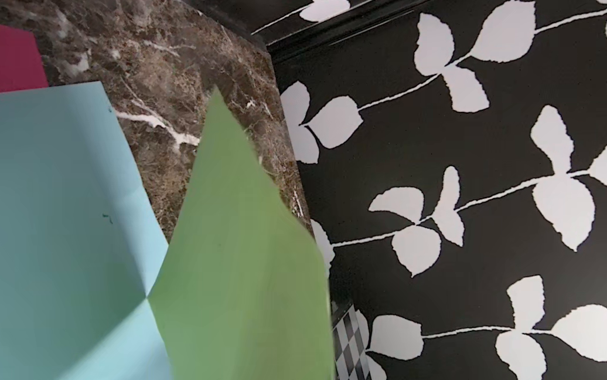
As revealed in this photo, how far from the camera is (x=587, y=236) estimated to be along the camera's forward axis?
1.862 ft

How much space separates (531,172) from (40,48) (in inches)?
24.37

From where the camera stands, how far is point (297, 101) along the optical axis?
71.6 centimetres

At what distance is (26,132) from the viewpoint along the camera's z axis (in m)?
0.232

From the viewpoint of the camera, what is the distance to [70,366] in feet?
0.733

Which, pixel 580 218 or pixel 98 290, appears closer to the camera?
pixel 98 290

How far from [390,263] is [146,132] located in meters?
0.475

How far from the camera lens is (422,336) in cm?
66.5

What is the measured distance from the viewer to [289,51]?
0.696 meters

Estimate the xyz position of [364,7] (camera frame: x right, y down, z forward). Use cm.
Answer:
(10.1, -27.9, 63.4)

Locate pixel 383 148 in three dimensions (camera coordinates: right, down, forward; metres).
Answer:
(0.138, -0.068, 0.667)

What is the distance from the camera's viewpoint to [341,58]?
682 mm

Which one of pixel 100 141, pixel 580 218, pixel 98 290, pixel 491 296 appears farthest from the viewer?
pixel 491 296

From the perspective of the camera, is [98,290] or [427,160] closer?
[98,290]

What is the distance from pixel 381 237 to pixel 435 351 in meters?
0.200

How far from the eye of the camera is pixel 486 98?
605 mm

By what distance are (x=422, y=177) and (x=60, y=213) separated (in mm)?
533

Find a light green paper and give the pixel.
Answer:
[246, 328]
